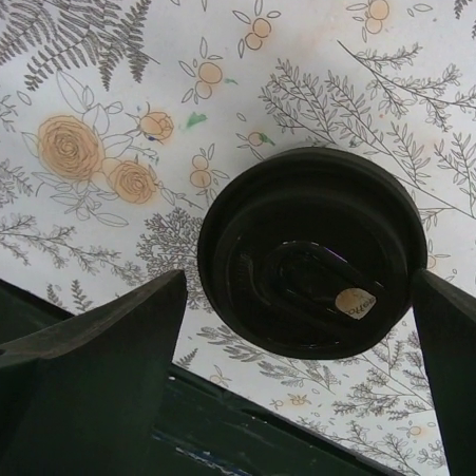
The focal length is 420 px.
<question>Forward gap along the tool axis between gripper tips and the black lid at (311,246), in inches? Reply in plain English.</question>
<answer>Along the gripper's pointing direction, the black lid at (311,246) lies ahead of the fingertips by 0.3 in.</answer>
